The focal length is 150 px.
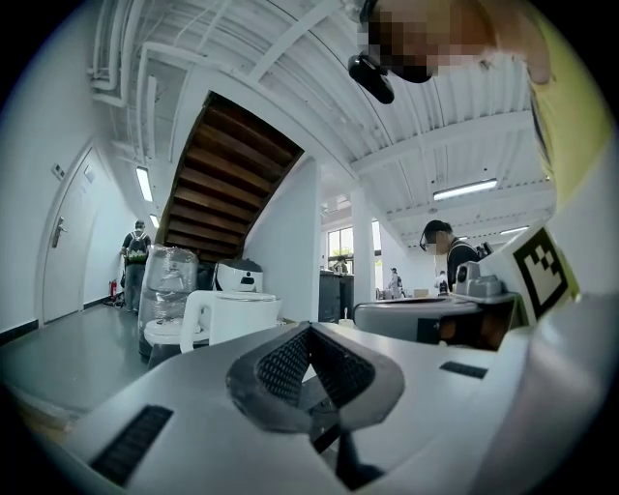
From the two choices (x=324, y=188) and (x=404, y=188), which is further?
(x=324, y=188)

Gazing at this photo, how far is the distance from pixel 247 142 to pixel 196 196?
0.969 meters

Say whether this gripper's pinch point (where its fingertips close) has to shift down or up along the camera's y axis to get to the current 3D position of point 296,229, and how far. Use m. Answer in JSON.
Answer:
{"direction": "up", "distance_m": 0.273}

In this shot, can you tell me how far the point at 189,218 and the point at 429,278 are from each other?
684.7cm

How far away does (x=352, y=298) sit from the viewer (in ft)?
6.790

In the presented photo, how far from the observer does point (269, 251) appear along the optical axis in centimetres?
199.3

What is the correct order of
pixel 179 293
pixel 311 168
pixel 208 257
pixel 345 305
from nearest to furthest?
pixel 179 293, pixel 311 168, pixel 345 305, pixel 208 257

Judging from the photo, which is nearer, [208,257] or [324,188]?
[208,257]

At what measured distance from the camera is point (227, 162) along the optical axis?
152.4 centimetres

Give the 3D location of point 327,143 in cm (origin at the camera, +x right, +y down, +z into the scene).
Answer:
(21.8, -124.5, 150.2)

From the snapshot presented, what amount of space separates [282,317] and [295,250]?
76.5cm

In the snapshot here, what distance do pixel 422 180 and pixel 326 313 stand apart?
2728 millimetres

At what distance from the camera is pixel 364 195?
83.20 inches

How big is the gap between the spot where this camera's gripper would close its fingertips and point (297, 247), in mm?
1486

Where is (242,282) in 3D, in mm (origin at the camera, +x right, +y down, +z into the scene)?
(-746, 384, 1529)

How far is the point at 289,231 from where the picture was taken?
1750 mm

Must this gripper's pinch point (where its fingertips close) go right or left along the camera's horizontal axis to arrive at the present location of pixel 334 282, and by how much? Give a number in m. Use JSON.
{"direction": "right", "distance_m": 0.308}

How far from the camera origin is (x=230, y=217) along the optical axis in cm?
214.1

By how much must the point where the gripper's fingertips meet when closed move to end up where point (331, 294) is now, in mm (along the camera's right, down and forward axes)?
(266, 513, 1632)

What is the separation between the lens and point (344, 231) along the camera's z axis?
4.517 meters

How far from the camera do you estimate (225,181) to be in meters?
1.696

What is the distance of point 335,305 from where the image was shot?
178.3 cm

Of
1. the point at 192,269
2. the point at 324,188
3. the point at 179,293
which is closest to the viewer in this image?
the point at 179,293

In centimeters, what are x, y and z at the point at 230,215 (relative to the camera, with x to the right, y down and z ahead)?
(-123.4, -52.9, 211.2)

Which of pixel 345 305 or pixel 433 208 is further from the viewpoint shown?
pixel 433 208

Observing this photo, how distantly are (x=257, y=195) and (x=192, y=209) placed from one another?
98.5 centimetres

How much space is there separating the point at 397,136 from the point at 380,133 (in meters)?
0.264
